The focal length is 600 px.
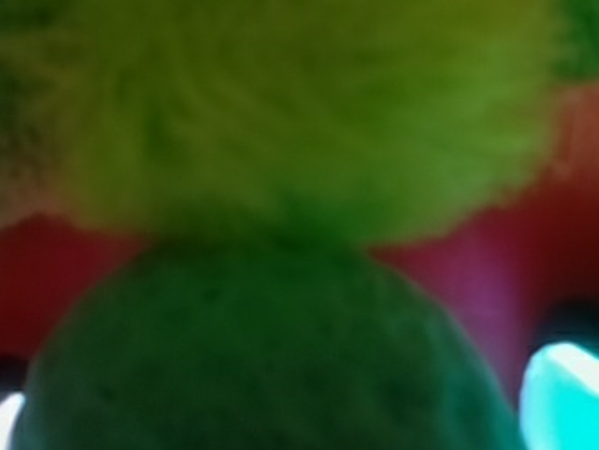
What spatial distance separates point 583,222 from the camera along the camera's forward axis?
0.063m

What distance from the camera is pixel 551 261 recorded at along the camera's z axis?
64 millimetres

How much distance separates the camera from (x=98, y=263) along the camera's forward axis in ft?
0.218

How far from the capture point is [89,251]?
66mm

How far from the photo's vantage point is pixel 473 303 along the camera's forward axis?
6.6 cm

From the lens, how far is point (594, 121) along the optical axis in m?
0.061

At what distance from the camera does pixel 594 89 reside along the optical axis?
6.0 centimetres
